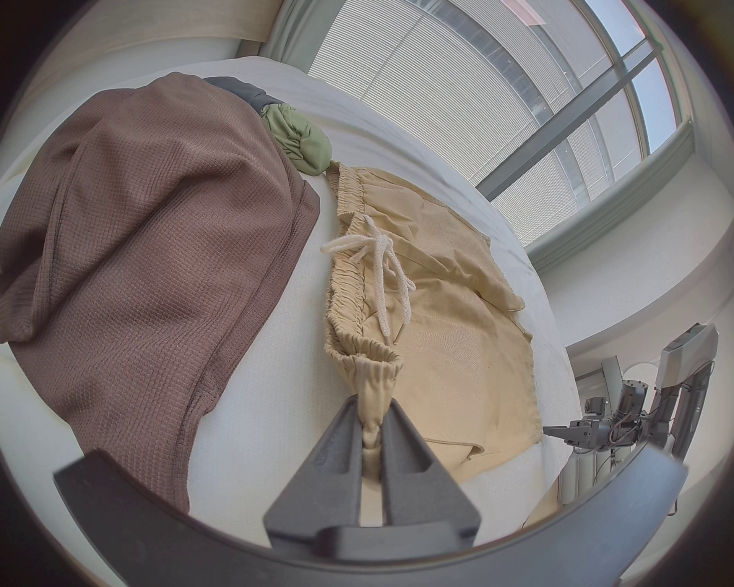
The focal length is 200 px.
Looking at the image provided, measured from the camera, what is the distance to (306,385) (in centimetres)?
12.3

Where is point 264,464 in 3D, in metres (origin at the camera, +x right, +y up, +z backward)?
(-0.060, -0.099, -0.085)

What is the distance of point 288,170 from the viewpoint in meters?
0.18

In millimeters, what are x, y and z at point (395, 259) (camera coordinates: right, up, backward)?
(24, 29, -165)

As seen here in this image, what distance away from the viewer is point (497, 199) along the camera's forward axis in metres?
1.21

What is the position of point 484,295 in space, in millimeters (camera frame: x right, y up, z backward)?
(193, -2, -297)

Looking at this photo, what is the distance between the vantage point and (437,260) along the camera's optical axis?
0.21 m

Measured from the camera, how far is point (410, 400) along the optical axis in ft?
0.47

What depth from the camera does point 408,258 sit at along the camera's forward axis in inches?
7.79

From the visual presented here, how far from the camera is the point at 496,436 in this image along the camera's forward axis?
18.9 centimetres

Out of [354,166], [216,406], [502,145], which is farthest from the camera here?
[502,145]

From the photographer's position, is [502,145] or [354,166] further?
[502,145]

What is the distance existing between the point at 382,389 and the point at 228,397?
9.5cm

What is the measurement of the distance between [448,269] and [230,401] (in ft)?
0.80

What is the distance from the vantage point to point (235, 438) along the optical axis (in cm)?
8.4

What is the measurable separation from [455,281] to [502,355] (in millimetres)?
157

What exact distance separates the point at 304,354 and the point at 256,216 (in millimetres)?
109

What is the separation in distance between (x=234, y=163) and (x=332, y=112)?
47.3 cm

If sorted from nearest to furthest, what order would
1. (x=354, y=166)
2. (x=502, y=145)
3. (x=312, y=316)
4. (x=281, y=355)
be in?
(x=281, y=355) → (x=312, y=316) → (x=354, y=166) → (x=502, y=145)

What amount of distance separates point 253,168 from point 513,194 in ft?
5.50

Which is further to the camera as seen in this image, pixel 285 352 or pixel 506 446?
pixel 506 446

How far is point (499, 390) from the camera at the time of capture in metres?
0.23

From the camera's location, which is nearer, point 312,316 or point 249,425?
point 249,425
